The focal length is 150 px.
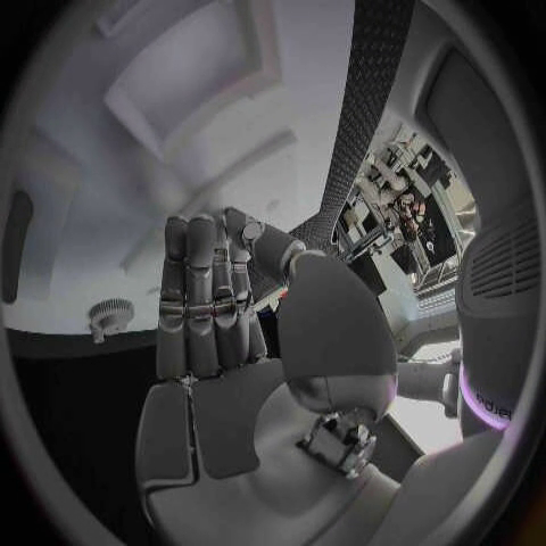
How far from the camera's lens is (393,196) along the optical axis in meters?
1.78

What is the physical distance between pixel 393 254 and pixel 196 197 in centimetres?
366.5

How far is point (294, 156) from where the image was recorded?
0.378ft

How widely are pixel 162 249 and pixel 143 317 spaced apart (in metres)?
0.15

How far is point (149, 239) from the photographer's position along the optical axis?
0.10m

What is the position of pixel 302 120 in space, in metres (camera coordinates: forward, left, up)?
(0.091, -0.024, 0.091)

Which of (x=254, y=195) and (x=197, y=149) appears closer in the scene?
(x=197, y=149)

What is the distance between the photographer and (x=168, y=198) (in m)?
0.09

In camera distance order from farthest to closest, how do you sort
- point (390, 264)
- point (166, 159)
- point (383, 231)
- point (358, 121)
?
point (390, 264), point (383, 231), point (358, 121), point (166, 159)

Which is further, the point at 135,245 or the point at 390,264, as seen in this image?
the point at 390,264

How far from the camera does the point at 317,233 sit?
36.4cm

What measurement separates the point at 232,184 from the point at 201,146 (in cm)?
3.5

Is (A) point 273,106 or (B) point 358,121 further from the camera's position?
(B) point 358,121

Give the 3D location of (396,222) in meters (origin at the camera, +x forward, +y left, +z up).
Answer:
(2.025, -2.183, 0.680)

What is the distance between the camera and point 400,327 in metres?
2.80

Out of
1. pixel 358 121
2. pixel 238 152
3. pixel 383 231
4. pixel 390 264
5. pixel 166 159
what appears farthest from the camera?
pixel 390 264

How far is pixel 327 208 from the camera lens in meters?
0.27

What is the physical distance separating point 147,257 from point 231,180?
96 millimetres

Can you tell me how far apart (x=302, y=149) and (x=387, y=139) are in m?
2.39

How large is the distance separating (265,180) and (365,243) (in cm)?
125.4

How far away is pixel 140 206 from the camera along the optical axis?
3.01 inches

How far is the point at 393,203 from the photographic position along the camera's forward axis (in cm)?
181.7

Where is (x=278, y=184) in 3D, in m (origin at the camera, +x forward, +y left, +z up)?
(0.136, -0.008, 0.066)
